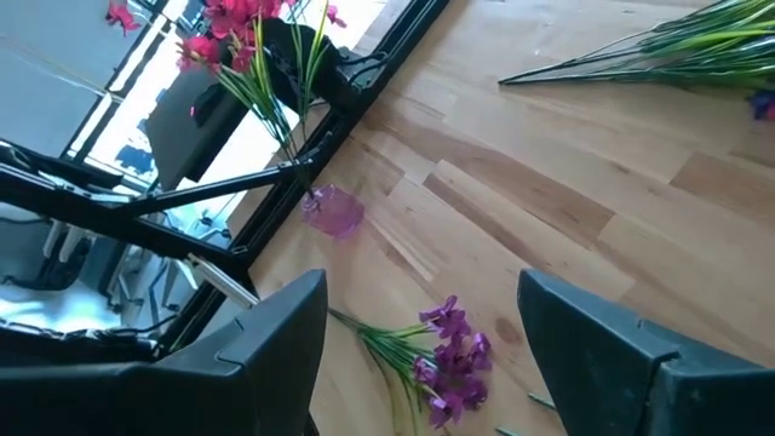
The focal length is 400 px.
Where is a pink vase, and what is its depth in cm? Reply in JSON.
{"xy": [329, 208], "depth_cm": 54.4}
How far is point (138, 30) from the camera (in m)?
2.55
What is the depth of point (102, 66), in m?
2.51
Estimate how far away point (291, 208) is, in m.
0.71
